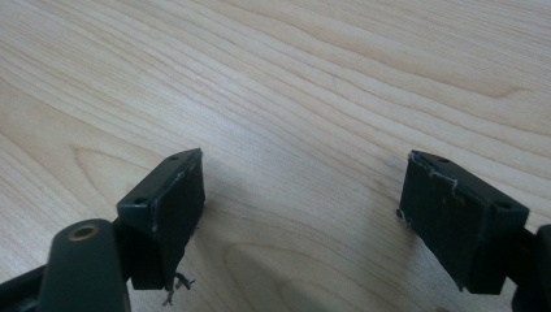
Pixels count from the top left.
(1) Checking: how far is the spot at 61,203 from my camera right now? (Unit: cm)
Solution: about 10 cm
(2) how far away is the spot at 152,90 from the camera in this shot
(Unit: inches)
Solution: about 5 in
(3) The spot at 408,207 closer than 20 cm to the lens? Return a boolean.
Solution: true
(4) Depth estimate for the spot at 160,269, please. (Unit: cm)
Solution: about 6 cm
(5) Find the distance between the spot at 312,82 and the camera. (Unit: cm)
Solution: about 13 cm
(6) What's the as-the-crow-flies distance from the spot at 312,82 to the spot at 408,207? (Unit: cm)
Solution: about 7 cm
